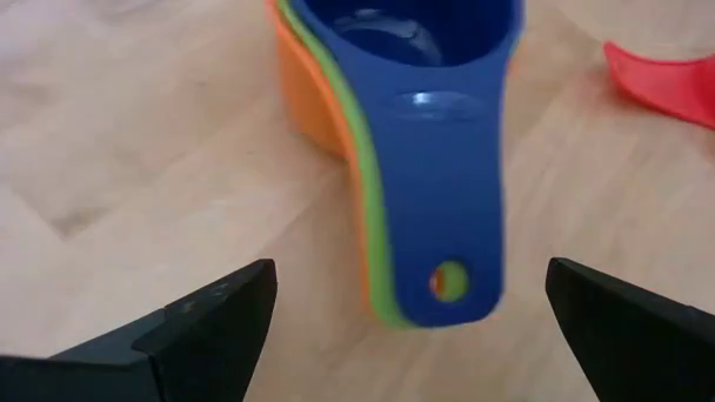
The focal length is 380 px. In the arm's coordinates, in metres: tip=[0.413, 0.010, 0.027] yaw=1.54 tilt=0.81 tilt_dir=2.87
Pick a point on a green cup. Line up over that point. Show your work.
Green cup: pixel (375, 223)
Spot straight below the gripper: (414, 281)
Gap right in the image: about -0.017 m
Gap up in the image: about 0.007 m
Image right, in the arm's axes = (cos(yaw), sin(yaw)) = (cos(1.54), sin(1.54)) = (0.031, 1.000)
Image up, in the arm's axes = (-sin(yaw), cos(yaw)) = (-1.000, 0.031)
Move = gap right * image right + gap up * image up = -0.017 * (0.031, 1.000) + 0.007 * (-1.000, 0.031) = (-0.008, -0.017) m
Target = tip + move = (0.413, 0.010) + (-0.008, -0.017) = (0.405, -0.007) m
Distance to move = sqrt((-0.008)^2 + (-0.017)^2) = 0.019 m
Lined up already (within 0.02 m)? 0.019 < 0.02, so yes
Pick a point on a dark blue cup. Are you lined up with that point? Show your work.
Dark blue cup: pixel (405, 71)
Spot straight below the gripper: (414, 281)
Gap right in the image: about -0.012 m
Gap up in the image: about 0.049 m
Image right, in the arm's axes = (cos(yaw), sin(yaw)) = (cos(1.54), sin(1.54)) = (0.031, 1.000)
Image up, in the arm's axes = (-sin(yaw), cos(yaw)) = (-1.000, 0.031)
Move = gap right * image right + gap up * image up = -0.012 * (0.031, 1.000) + 0.049 * (-1.000, 0.031) = (-0.049, -0.010) m
Target = tip + move = (0.413, 0.010) + (-0.049, -0.010) = (0.364, 0.000) m
Distance to move = sqrt((-0.049)^2 + (-0.010)^2) = 0.050 m
Lined up (within 0.02 m)? 0.050 >= 0.02, so no
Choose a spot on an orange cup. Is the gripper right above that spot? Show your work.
Orange cup: pixel (303, 112)
Spot straight below the gripper: (414, 281)
Gap right in the image: about -0.036 m
Gap up in the image: about 0.069 m
Image right, in the arm's axes = (cos(yaw), sin(yaw)) = (cos(1.54), sin(1.54)) = (0.031, 1.000)
Image up, in the arm's axes = (-sin(yaw), cos(yaw)) = (-1.000, 0.031)
Move = gap right * image right + gap up * image up = -0.036 * (0.031, 1.000) + 0.069 * (-1.000, 0.031) = (-0.070, -0.034) m
Target = tip + move = (0.413, 0.010) + (-0.070, -0.034) = (0.343, -0.024) m
Distance to move = sqrt((-0.070)^2 + (-0.034)^2) = 0.078 m
Lined up (within 0.02 m)? 0.078 >= 0.02, so no
